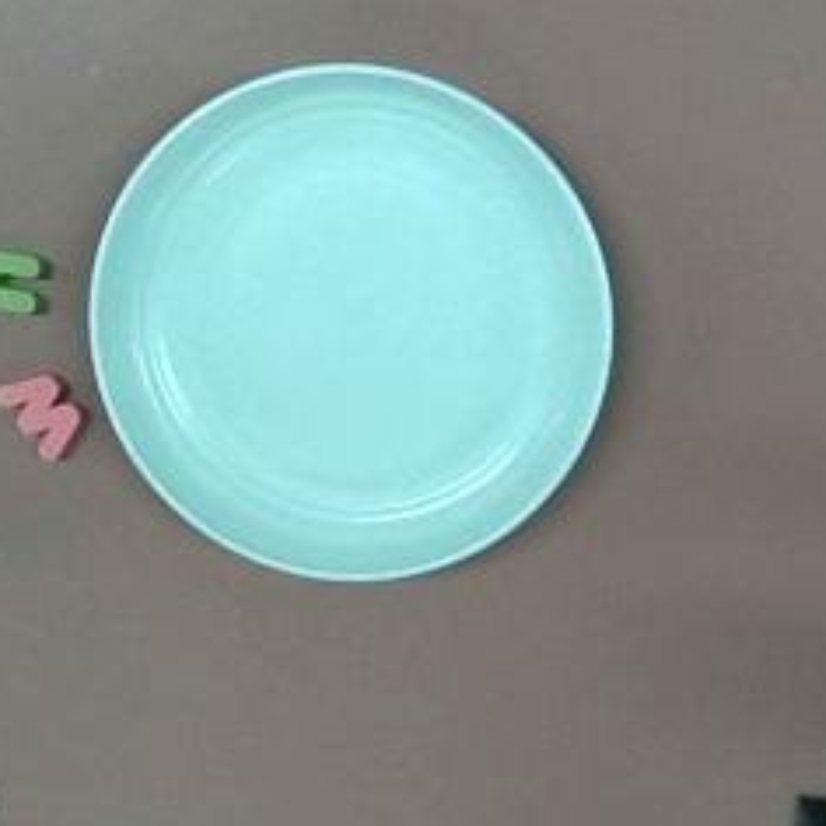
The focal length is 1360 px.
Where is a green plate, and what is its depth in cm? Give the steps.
Pixel: (351, 285)
Opposite edges: (92, 322), (610, 322)
Size in pixels = 610 - 92 = 518 px
Real size ~ 19.7 cm
Distance from the camera = focal length * real size / size in pixels = 1360 * 19.7 / 518 = 51.7 cm
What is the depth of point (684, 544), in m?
0.547
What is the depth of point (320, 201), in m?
0.523
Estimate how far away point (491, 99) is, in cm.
52.1
